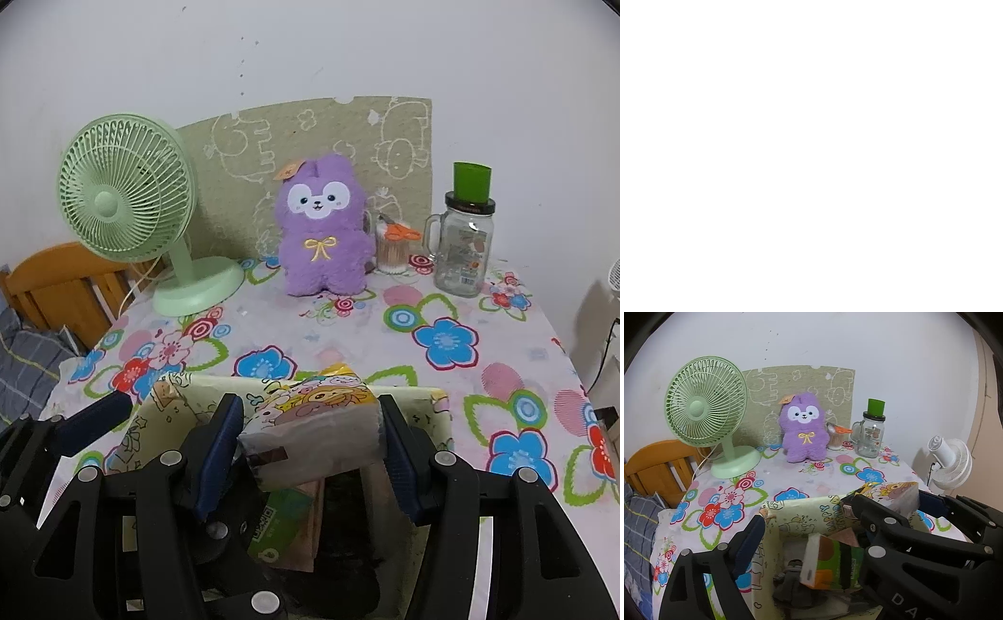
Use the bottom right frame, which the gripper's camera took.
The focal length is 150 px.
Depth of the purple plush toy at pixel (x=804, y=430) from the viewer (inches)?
Roughly 15.1in.

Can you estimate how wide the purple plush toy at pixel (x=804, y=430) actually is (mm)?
Something like 133mm.

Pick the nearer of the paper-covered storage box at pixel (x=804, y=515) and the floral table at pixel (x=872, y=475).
The paper-covered storage box is in front.

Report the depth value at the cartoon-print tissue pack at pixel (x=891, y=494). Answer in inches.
I'd say 4.2in.

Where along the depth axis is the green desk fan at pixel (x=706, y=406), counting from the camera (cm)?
I'd say 20.1cm.

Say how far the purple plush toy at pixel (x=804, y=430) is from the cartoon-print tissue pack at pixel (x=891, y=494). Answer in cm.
Somewhere around 32.6cm.

